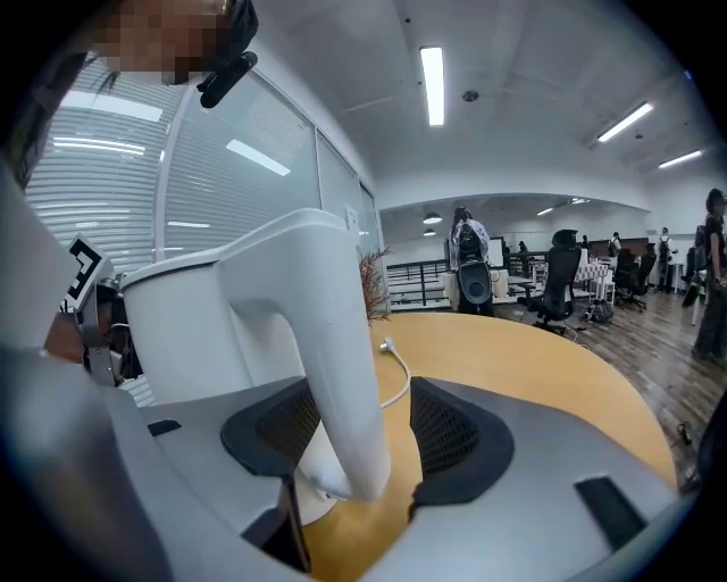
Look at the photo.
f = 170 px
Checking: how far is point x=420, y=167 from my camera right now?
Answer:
Its depth is about 2.84 meters.
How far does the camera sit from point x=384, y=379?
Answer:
The camera is 0.33 meters from point x=384, y=379.
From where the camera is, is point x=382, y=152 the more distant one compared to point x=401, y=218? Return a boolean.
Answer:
False
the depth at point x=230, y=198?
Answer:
Maybe 0.58 meters.
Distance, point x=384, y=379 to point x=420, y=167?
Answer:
I get 3.76 meters.
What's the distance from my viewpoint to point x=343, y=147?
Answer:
It's 1.75 meters away.
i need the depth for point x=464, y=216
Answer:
1.81 meters or so.
